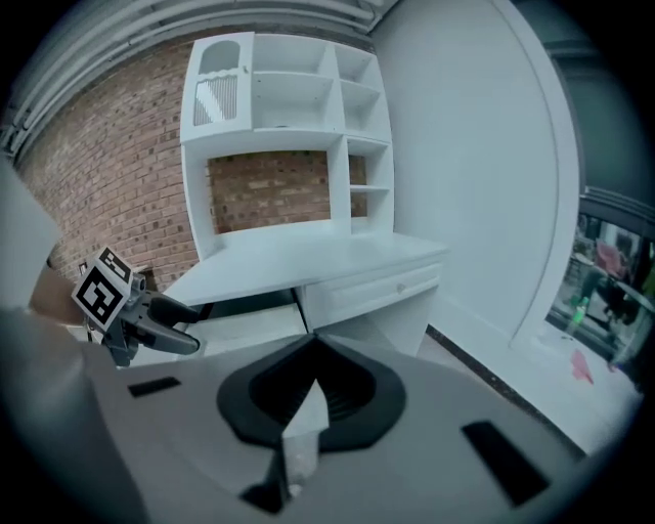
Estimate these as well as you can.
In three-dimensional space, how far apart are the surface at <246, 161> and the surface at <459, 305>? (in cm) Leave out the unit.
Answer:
148.2
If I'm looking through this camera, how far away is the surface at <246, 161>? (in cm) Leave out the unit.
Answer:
73.0
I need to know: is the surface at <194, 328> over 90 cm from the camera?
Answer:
no
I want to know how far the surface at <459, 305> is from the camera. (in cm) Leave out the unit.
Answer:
71.9
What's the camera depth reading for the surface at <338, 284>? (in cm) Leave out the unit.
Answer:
38.9
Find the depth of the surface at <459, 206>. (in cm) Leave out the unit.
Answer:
64.4
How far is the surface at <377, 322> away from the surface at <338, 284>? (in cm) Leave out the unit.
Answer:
87.3
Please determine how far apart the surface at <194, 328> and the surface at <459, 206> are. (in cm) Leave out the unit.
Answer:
123.9
